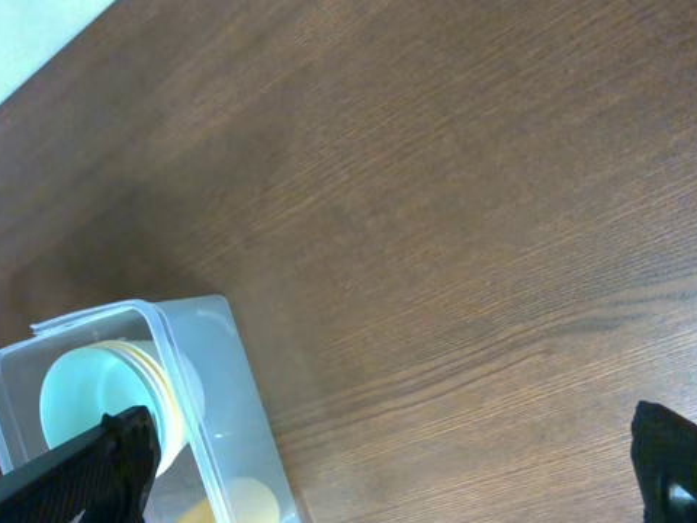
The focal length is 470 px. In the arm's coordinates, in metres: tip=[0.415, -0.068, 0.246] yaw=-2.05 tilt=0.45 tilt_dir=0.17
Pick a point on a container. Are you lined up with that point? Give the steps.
Container: at (228, 458)
Spot straight below the gripper: (485, 284)
Gap right in the image ≈ -0.171 m
Gap up in the image ≈ -0.124 m
Image right, in the arm's axes = (cos(yaw), sin(yaw)) = (cos(-2.05), sin(-2.05)) = (-0.461, -0.887)
Image up, in the arm's axes = (-sin(yaw), cos(yaw)) = (0.887, -0.461)
Move = gap right · image right + gap up · image up = -0.171 · (-0.461, -0.887) + (-0.124) · (0.887, -0.461) = (-0.031, 0.209) m
New position = tip + move = (0.415, -0.068) + (-0.031, 0.209) = (0.384, 0.141) m
Distance to move = √((-0.031)² + 0.209²) = 0.211 m
Lined up (within 0.02 m)? 0.211 ≥ 0.02, so no
